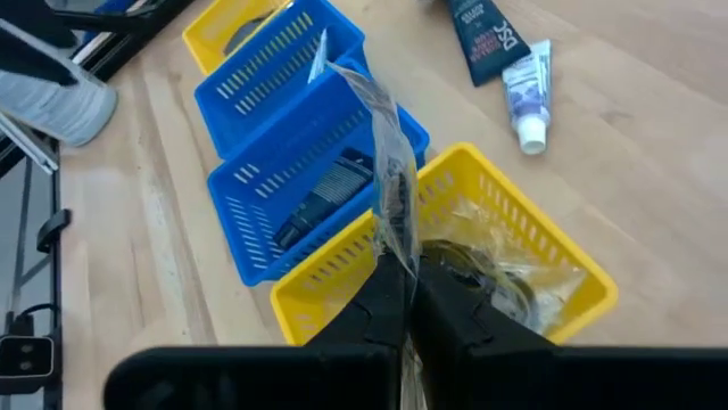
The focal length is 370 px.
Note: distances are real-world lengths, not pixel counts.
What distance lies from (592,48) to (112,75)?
0.674m

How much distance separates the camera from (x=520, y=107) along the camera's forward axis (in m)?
0.247

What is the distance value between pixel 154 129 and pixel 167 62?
0.125 m

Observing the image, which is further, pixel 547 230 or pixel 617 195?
pixel 617 195

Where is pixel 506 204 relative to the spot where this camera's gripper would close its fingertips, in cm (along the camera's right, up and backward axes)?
(6.6, 2.0, -9.1)

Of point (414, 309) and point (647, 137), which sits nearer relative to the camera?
point (414, 309)

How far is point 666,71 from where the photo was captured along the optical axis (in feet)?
0.767

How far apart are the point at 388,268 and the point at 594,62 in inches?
10.02

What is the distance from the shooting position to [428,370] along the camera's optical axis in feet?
0.259

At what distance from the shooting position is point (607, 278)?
0.516ft

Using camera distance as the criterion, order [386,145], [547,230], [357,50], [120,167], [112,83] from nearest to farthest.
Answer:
[386,145], [547,230], [357,50], [120,167], [112,83]

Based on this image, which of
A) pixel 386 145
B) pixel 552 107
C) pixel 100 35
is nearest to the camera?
pixel 386 145

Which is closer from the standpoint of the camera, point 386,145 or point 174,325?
point 386,145

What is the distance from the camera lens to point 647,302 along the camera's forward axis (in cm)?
19.3

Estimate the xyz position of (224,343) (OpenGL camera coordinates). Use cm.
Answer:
(-11.5, -11.1, -29.9)

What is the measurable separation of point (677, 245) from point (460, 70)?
0.637ft

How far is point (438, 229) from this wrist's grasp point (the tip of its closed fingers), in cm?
13.3

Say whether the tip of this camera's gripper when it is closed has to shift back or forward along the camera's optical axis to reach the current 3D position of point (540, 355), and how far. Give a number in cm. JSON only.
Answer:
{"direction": "back", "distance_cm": 7.2}

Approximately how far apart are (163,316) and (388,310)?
341 mm

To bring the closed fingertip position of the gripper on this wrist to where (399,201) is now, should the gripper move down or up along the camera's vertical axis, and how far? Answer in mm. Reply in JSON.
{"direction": "up", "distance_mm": 20}

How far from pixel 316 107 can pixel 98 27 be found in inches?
19.05

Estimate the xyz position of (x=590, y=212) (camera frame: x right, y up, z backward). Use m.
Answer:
(0.137, -0.003, -0.222)

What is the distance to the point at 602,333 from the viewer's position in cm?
19.7

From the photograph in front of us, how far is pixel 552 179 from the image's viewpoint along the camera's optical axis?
0.239m

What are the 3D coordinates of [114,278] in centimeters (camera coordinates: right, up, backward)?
(-26.9, -7.7, -39.0)

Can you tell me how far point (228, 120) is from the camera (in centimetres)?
36.3

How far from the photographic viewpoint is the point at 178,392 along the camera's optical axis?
0.036 m
